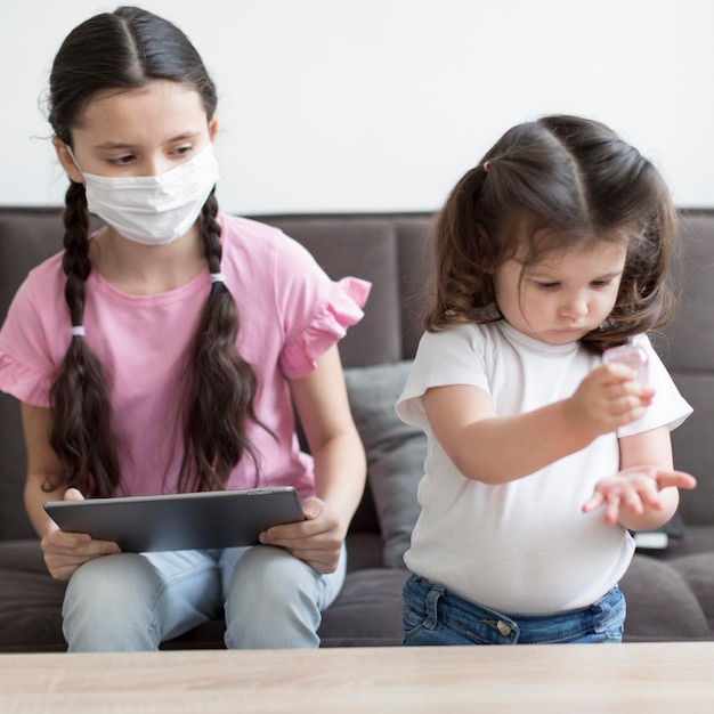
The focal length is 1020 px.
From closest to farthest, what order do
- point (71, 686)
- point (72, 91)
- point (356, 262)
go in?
1. point (71, 686)
2. point (72, 91)
3. point (356, 262)

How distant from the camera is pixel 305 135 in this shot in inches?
90.4

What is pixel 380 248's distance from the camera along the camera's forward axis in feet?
6.70

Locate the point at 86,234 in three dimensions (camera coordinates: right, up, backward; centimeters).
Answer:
(-42, 19, -159)

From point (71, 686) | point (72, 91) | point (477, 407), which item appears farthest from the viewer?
point (72, 91)

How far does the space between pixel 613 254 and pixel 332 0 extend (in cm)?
142

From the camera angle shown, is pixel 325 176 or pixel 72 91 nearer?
pixel 72 91

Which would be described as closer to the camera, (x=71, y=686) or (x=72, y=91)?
(x=71, y=686)

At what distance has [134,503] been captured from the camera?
1183 millimetres

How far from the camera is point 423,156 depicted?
2307 mm

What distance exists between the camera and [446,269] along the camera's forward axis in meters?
1.19

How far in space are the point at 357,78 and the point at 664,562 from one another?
4.06 ft

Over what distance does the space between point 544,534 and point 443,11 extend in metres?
1.49

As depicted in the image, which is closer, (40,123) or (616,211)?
(616,211)

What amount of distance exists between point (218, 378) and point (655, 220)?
0.68 metres

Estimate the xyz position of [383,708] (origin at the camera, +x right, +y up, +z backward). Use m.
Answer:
(0.02, -0.30, -0.88)

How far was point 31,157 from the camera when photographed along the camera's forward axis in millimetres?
2275

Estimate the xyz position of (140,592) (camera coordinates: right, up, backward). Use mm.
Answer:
(-286, -311, -1344)

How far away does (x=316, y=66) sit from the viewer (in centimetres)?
227

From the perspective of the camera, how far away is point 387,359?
201 centimetres

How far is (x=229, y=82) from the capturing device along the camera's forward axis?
2.27 meters

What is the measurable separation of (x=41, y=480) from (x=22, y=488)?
0.37 m

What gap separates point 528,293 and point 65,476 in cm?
83
